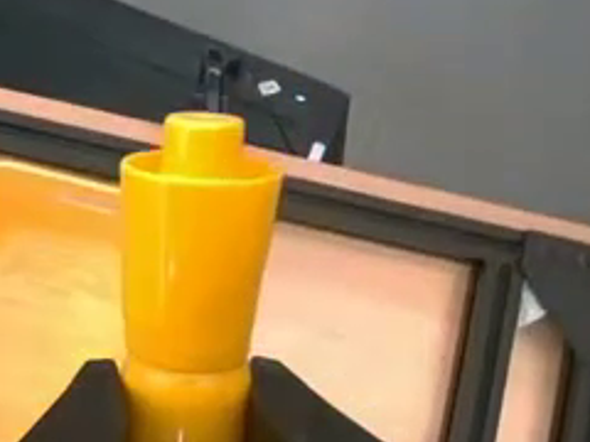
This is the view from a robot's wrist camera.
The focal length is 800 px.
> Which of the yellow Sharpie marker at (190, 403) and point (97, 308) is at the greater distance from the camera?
point (97, 308)
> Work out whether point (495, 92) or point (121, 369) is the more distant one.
point (495, 92)
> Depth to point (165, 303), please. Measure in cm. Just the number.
9.3
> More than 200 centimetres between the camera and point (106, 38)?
No
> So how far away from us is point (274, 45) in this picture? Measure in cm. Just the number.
136.7
